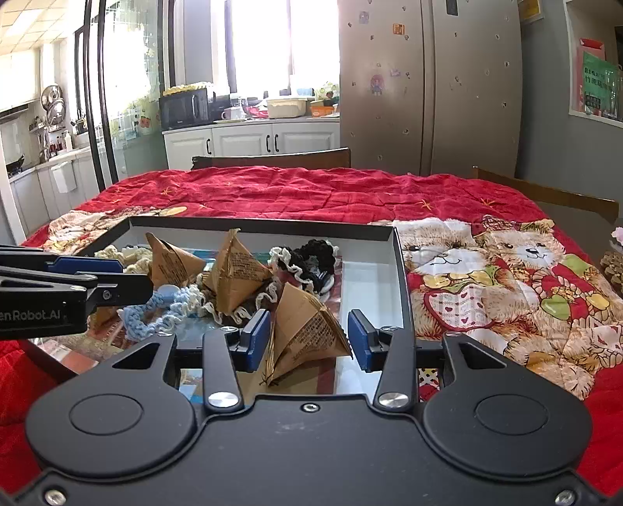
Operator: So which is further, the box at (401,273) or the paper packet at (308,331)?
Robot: the box
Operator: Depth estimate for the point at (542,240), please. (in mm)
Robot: roughly 296mm
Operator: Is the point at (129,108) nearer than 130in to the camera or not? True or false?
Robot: true
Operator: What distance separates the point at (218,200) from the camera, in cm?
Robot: roughly 45.5cm
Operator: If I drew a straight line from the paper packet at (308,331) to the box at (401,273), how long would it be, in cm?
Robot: roughly 8.9cm
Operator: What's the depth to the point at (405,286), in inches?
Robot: roughly 7.3in
